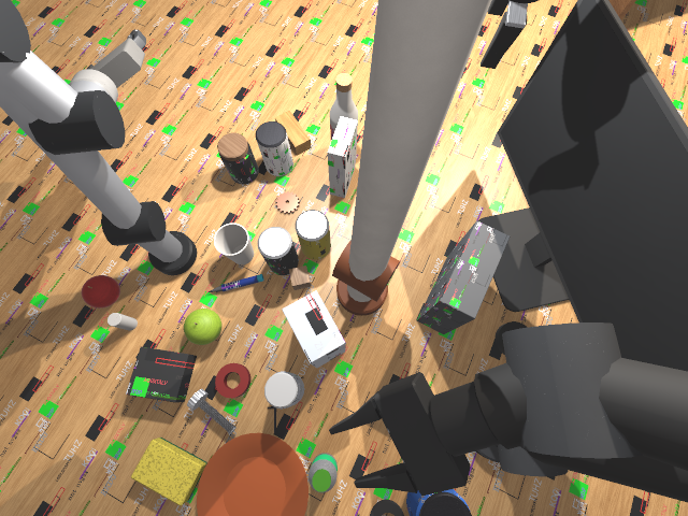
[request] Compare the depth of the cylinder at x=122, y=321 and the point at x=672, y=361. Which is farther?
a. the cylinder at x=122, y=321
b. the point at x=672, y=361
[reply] a
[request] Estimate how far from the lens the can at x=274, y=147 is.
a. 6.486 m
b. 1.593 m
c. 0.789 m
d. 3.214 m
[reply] c
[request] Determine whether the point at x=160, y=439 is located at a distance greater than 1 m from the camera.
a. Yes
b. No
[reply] b
